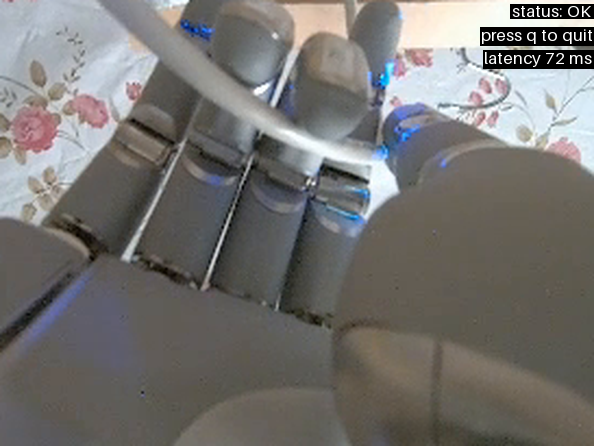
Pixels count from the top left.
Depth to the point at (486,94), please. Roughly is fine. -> 63 cm
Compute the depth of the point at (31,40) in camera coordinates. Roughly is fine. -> 49 cm
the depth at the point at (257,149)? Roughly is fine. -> 11 cm
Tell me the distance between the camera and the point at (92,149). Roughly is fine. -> 54 cm
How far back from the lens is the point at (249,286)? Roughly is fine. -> 11 cm
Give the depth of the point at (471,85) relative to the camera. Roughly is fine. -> 62 cm
